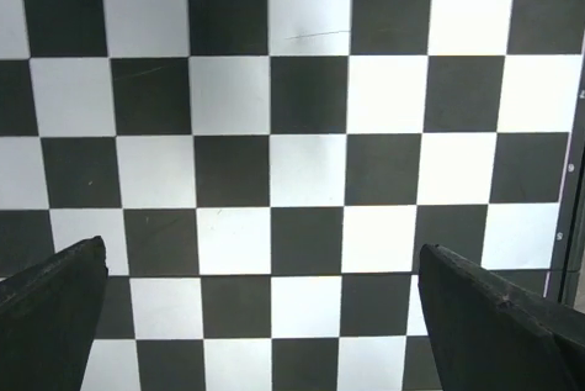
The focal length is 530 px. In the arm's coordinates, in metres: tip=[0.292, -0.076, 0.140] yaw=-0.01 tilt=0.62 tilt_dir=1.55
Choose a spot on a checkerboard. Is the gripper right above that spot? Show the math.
Checkerboard: pixel (278, 120)
Spot straight below the gripper: (261, 169)
Error right in the picture: about 0.008 m
Error up in the picture: about 0.023 m
Picture right, in the arm's axes = (cos(yaw), sin(yaw)) = (cos(-0.01), sin(-0.01)) = (1.000, -0.010)
Picture up, in the arm's axes = (-sin(yaw), cos(yaw)) = (0.010, 1.000)
Move = error right * picture right + error up * picture up = 0.008 * (1.000, -0.010) + 0.023 * (0.010, 1.000) = (0.008, 0.023) m
New position = tip + move = (0.292, -0.076) + (0.008, 0.023) = (0.300, -0.053) m
Distance to move = sqrt(0.008^2 + 0.023^2) = 0.024 m
Lined up (within 0.02 m)? 0.024 >= 0.02, so no
